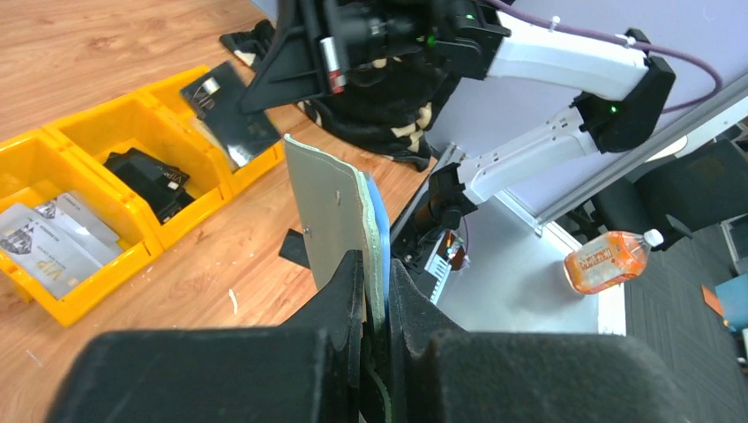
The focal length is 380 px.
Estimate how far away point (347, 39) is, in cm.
35.7
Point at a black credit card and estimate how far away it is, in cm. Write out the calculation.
Location: (245, 132)
Edge pixels: (204, 76), (258, 154)
Span in the image = sqrt((258 - 204)^2 + (154 - 76)^2) = 95 px
True span ≈ 8.1 cm
Depth = focal length * true span / span in the image = 380 * 8.1 / 95 = 32.4 cm
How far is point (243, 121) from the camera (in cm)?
35.4
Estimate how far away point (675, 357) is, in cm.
253.4
